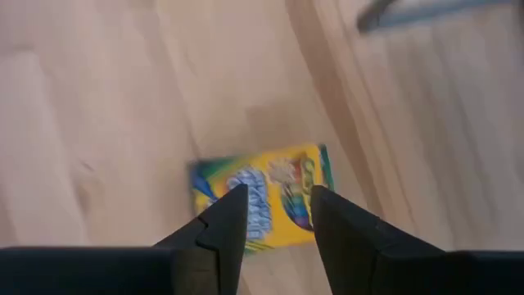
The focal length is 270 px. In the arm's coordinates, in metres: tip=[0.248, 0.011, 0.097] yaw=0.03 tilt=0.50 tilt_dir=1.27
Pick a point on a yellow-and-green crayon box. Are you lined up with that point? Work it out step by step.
Yellow-and-green crayon box: pixel (281, 172)
Going straight down, the gripper lands at: (254, 188)
Offset right in the image ≈ 0.020 m
Offset up in the image ≈ 0.011 m
Image right, in the arm's axes = (cos(yaw), sin(yaw)) = (cos(0.03), sin(0.03)) = (1.000, 0.030)
Image up, in the arm's axes = (-sin(yaw), cos(yaw)) = (-0.030, 1.000)
Move = offset right × image right + offset up × image up = 0.020 × (1.000, 0.030) + 0.011 × (-0.030, 1.000) = (0.020, 0.012) m
Goal = tip + move = (0.248, 0.011) + (0.020, 0.012) = (0.268, 0.023) m
Distance to move = √(0.020² + 0.012²) = 0.023 m
Lined up (within 0.02 m)? 0.023 ≥ 0.02, so no
